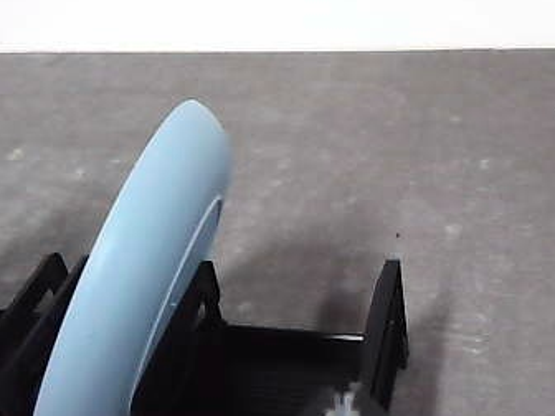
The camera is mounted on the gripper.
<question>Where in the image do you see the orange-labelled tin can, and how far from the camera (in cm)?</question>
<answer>no orange-labelled tin can visible</answer>
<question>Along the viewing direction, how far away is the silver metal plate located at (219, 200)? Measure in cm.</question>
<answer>silver metal plate not visible</answer>
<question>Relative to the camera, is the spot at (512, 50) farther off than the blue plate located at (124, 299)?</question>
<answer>yes</answer>
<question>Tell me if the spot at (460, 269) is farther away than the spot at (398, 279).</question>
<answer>yes</answer>
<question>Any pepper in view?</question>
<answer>no</answer>
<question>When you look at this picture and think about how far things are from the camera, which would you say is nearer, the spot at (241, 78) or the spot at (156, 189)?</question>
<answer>the spot at (156, 189)</answer>
